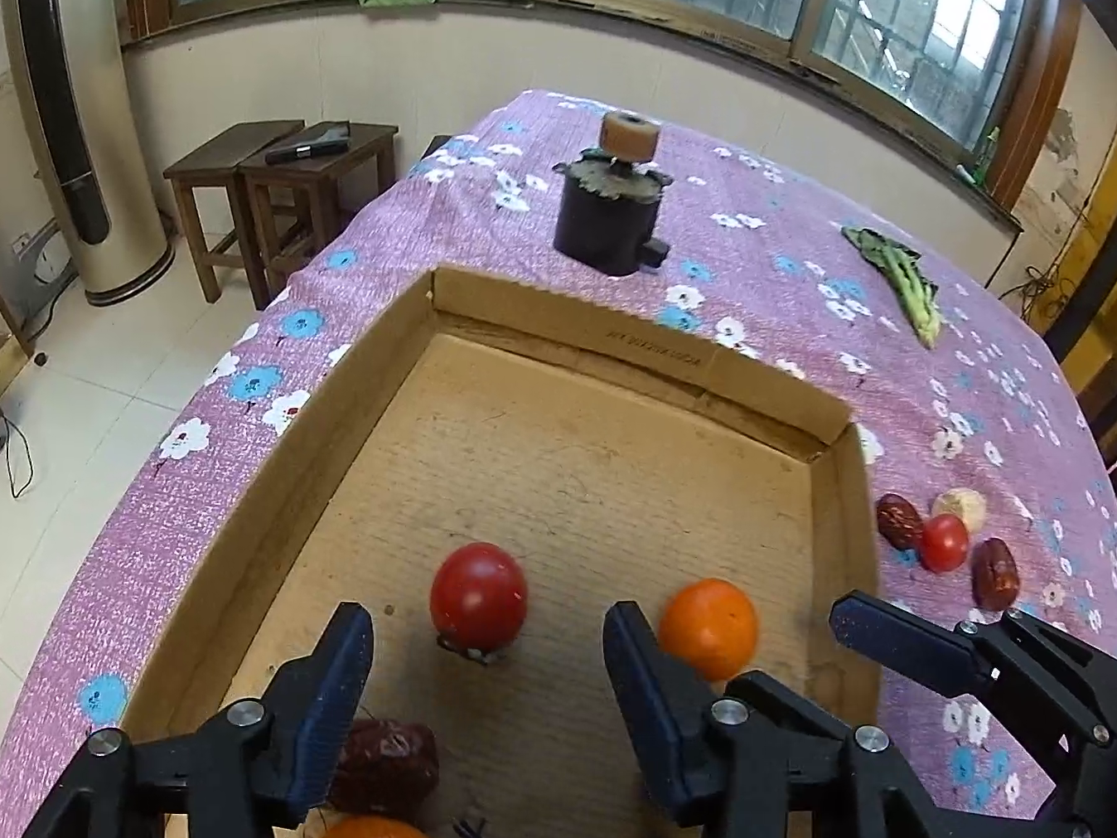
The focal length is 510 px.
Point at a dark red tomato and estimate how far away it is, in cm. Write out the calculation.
Position in the image: (477, 597)
Opposite edges: (478, 543), (478, 658)
Size in the image = 658 - 543 = 115 px
Physical size ~ 3.3 cm
Distance from the camera = focal length * physical size / size in the image = 510 * 3.3 / 115 = 14.6 cm
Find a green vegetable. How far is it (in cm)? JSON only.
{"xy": [896, 260], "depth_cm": 34.5}
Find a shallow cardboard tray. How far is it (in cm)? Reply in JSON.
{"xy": [629, 455], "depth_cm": 20.4}
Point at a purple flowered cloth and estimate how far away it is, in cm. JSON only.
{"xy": [762, 275], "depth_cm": 30.6}
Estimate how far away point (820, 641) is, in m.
0.159
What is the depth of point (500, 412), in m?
0.211
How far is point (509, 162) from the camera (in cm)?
34.6
